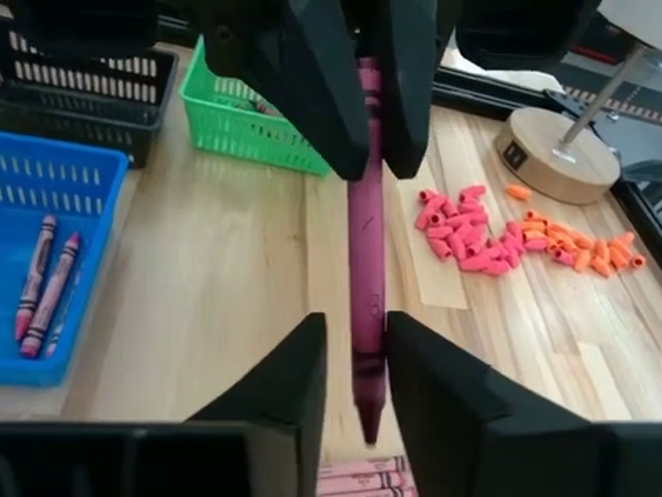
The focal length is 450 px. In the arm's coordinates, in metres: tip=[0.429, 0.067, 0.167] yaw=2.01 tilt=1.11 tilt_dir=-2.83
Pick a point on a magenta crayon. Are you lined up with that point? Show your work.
Magenta crayon: pixel (363, 289)
Going straight down, the gripper lands at: (362, 327)
Gap right in the image ≈ -0.004 m
Gap up in the image ≈ 0.001 m
Image right, in the arm's axes = (cos(yaw), sin(yaw)) = (cos(2.01), sin(2.01)) = (-0.425, 0.905)
Image up, in the arm's axes = (-sin(yaw), cos(yaw)) = (-0.905, -0.425)
Move = gap right × image right + gap up × image up = -0.004 × (-0.425, 0.905) + 0.001 × (-0.905, -0.425) = (0.001, -0.004) m
New position = tip + move = (0.429, 0.067) + (0.001, -0.004) = (0.430, 0.063) m
Distance to move = √(0.001² + (-0.004)²) = 0.004 m
Lined up (within 0.02 m)? 0.004 < 0.02, so yes
